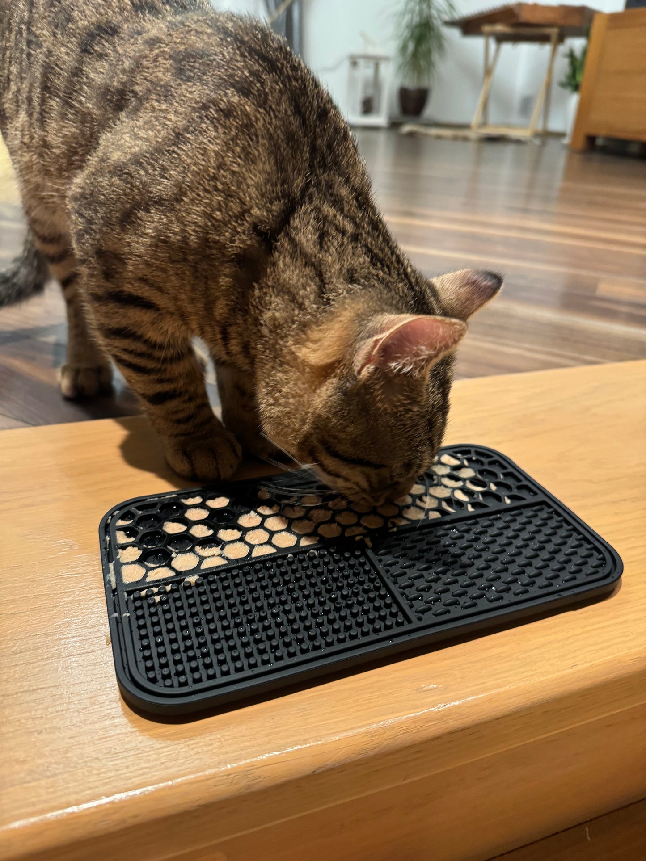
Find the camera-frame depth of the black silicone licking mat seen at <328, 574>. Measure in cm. Somewhere near 41.3 centimetres.
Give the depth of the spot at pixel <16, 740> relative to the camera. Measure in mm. 341 millimetres or so.
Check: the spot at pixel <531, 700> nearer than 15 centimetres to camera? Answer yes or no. No
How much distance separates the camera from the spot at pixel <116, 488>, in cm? Approximately 47.3 centimetres.
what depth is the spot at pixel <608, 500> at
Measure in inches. The depth is 18.9 inches.
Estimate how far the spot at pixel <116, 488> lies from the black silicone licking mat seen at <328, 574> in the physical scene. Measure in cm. approx 13.3 centimetres
